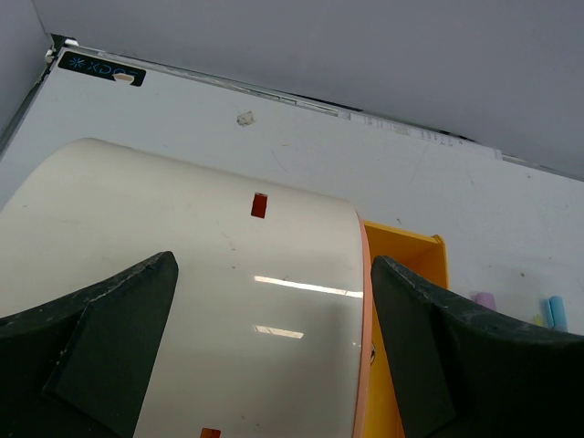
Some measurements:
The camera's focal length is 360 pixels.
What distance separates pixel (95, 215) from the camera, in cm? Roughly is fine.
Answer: 16 centimeters
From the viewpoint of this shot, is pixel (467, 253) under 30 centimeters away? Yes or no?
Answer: no
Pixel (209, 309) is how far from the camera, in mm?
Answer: 148 millimeters
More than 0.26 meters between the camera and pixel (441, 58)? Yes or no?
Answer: yes
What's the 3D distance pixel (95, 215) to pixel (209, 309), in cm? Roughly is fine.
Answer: 7 centimeters
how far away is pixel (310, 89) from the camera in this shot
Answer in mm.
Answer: 585 millimeters
